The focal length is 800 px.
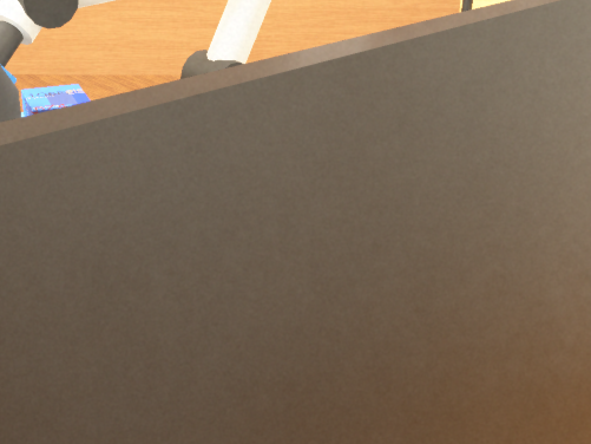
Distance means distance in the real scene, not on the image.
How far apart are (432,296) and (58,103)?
0.554 meters

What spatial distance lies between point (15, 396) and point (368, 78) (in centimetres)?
22.0

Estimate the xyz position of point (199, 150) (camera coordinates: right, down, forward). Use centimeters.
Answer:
(-4.0, -3.0, 33.3)

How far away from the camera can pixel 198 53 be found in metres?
1.363

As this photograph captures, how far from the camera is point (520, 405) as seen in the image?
2.424 feet

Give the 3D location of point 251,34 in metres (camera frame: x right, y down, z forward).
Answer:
(-0.074, -0.316, 1.339)

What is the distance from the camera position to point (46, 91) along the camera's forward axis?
0.944m

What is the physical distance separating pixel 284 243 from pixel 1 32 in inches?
33.88

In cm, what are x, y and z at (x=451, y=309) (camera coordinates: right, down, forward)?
(10.9, 6.1, 56.2)

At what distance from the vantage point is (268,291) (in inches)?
15.80

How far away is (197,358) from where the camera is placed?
38.0 centimetres

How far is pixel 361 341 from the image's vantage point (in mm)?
487

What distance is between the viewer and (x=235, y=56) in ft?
4.376

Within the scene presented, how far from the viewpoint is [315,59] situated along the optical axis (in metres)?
0.372

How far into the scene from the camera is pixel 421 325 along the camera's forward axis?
53.7 cm
